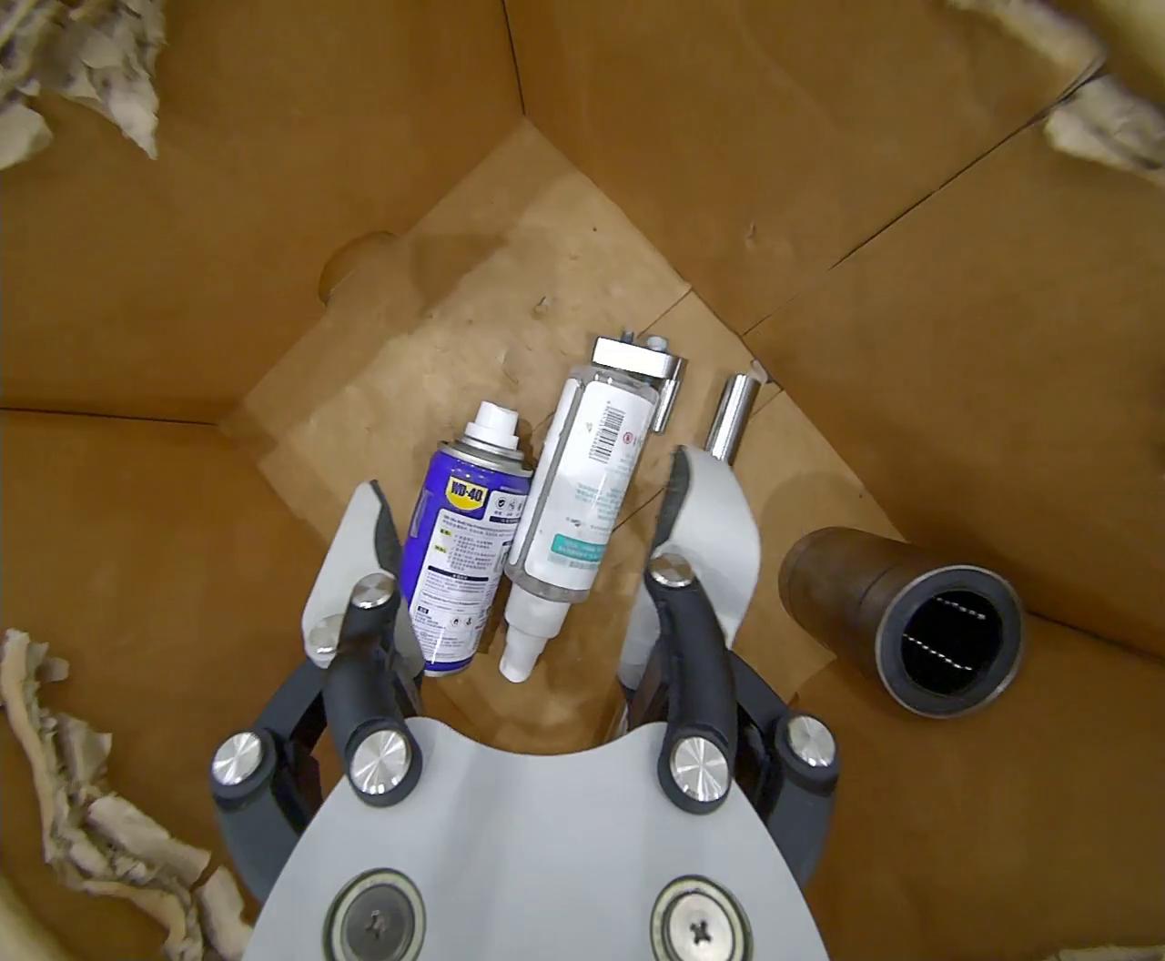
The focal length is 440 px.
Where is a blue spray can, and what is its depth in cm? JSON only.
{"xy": [464, 554], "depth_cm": 17.6}
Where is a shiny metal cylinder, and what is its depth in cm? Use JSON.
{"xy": [734, 415], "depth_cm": 19.2}
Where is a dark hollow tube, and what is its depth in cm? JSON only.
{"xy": [897, 612], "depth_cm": 12.9}
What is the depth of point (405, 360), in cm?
21.7
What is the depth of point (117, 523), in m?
0.144
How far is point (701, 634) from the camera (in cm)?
7.3
